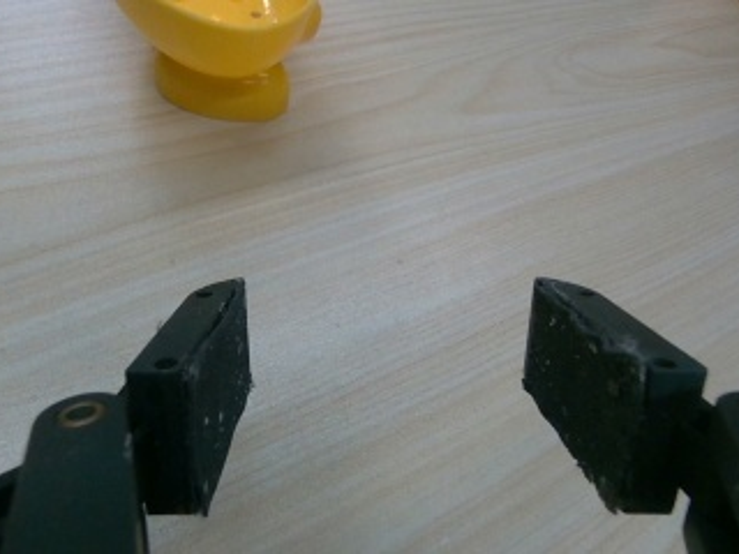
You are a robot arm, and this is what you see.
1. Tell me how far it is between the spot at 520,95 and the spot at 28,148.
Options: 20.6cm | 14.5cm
20.6cm
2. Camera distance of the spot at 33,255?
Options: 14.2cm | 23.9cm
14.2cm
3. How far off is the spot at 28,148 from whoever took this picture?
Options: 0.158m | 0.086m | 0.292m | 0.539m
0.158m
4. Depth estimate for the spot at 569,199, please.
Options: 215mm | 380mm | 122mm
215mm
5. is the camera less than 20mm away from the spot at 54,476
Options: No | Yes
No
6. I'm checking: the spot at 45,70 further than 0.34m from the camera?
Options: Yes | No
No
